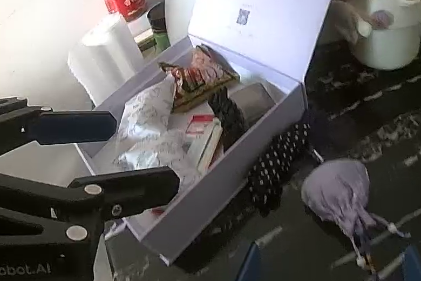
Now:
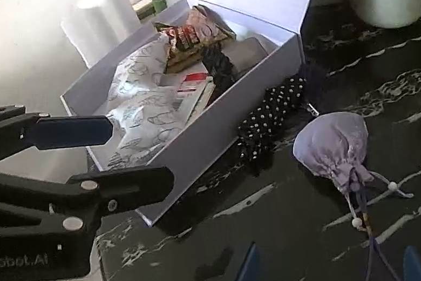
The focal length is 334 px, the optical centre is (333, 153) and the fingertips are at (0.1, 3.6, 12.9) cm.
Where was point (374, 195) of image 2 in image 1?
[375, 234]
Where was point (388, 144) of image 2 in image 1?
[387, 188]
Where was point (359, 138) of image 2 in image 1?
[362, 187]
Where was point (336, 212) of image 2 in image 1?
[341, 249]
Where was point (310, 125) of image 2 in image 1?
[316, 172]
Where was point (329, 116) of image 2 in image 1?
[334, 164]
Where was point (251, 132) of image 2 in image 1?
[261, 178]
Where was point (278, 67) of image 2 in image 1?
[284, 115]
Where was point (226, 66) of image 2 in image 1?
[234, 113]
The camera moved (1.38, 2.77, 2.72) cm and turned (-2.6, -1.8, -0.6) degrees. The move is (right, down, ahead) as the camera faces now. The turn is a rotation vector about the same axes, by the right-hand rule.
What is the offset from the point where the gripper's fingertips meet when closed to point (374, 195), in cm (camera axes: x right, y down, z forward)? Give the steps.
Match in image 1: (375, 234)
Lens distortion: too large to triangulate
Depth: about 26.7 cm
Right of the camera = (x - centre x) * depth / focal length = (374 - 333) * 26.7 / 334 = 3.3 cm
Down from the camera = (y - centre y) * depth / focal length = (195 - 153) * 26.7 / 334 = 3.4 cm
From the fingertips = (right, down, depth) - fingertips = (3.3, 3.4, 26.7) - (0.1, 3.6, 12.9) = (3.2, -0.2, 13.8) cm
Between the fingers? no
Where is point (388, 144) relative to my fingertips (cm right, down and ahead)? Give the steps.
Match in image 1: (387, 188)
Lens distortion: small
Without the rotation = (387, 188) rotated by (2.6, 1.8, 0.6) degrees = (397, 174)
Shift in y = 174 - 144 = 30 px
Pixels from centre = 174 - 153 = 21 px
Depth = (focal length * move down - pixels from centre * move ahead) / shift = (334 * 2.77 - 21 * 2.72) / 30 = (925.18 - 57.12) / 30 = 868.06 / 30 = 28.9 cm
Right of the camera = (x - centre x) * depth / focal length = (388 - 333) * 28.9 / 334 = 4.8 cm
Down from the camera = (y - centre y) * depth / focal length = (144 - 153) * 28.9 / 334 = -0.8 cm
From the fingertips = (right, down, depth) - fingertips = (4.8, -0.8, 28.9) - (0.1, 3.6, 12.9) = (4.7, -4.4, 16.0) cm
Between the fingers? no
